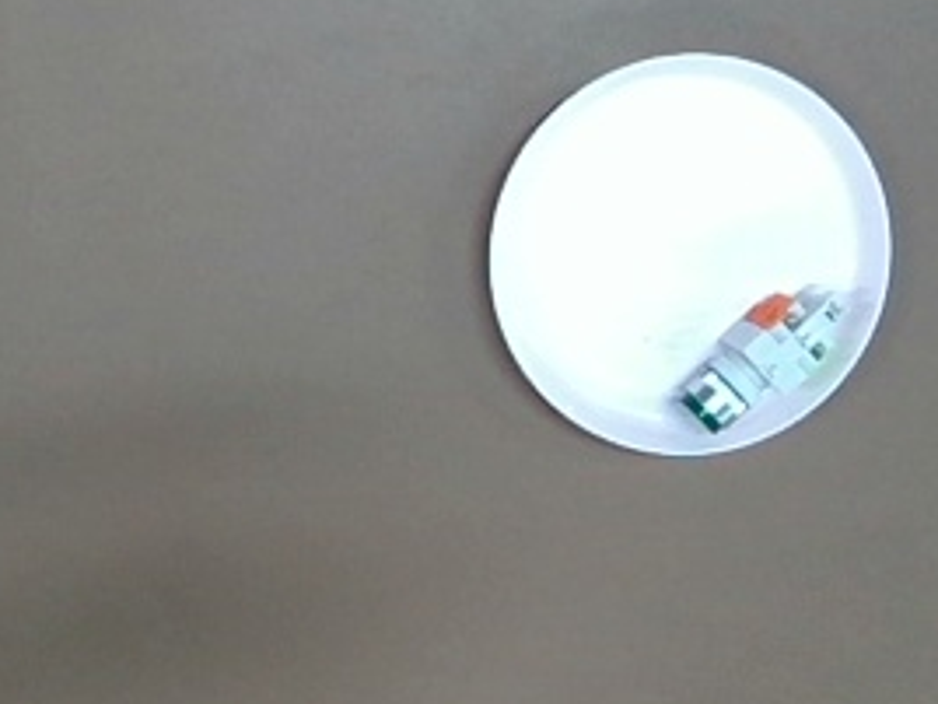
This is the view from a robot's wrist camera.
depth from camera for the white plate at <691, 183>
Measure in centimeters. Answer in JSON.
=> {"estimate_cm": 62.7}
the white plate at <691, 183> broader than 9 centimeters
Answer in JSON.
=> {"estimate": true}
